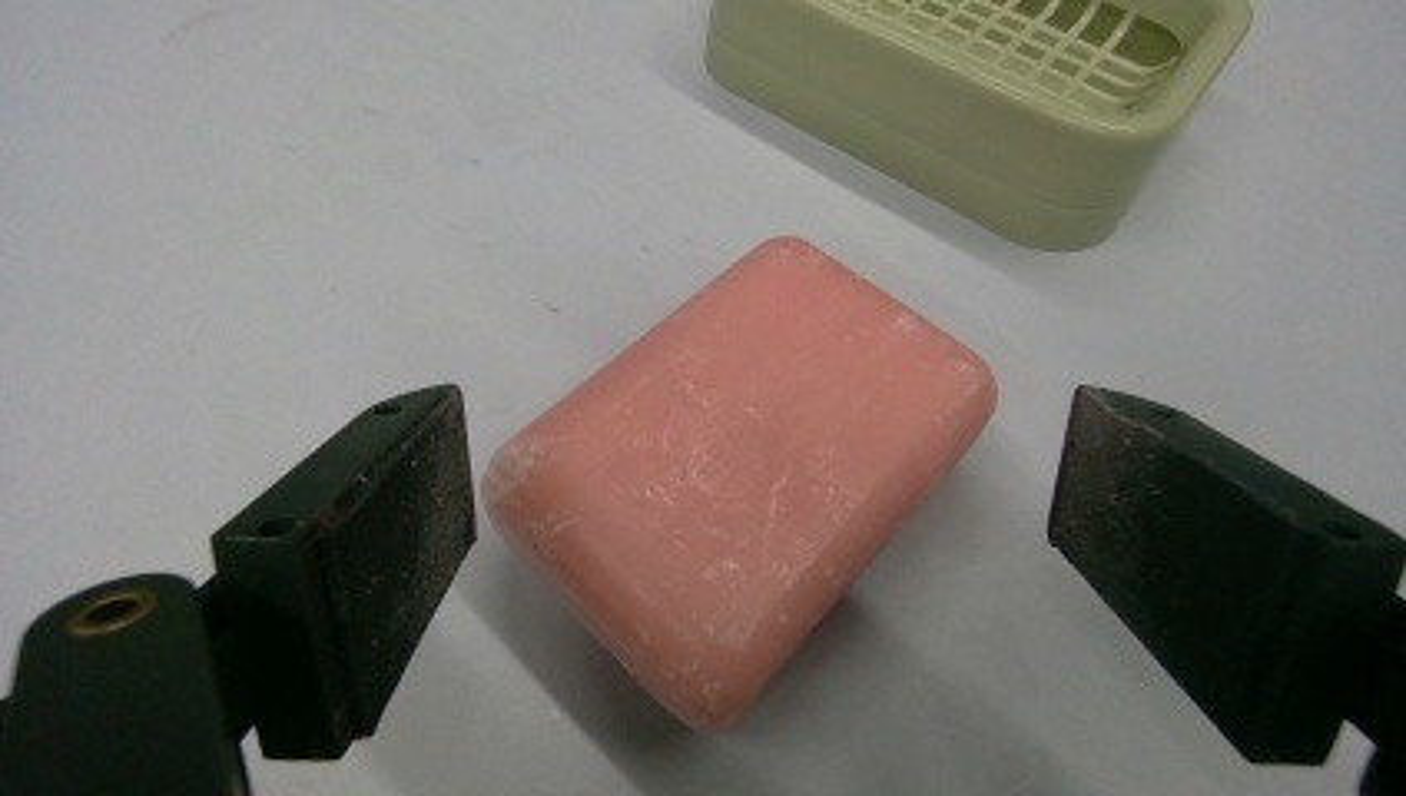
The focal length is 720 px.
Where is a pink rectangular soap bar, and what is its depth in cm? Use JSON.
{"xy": [741, 469], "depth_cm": 10.9}
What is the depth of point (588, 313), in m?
0.160
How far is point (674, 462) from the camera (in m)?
0.109
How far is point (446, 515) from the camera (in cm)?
8.8
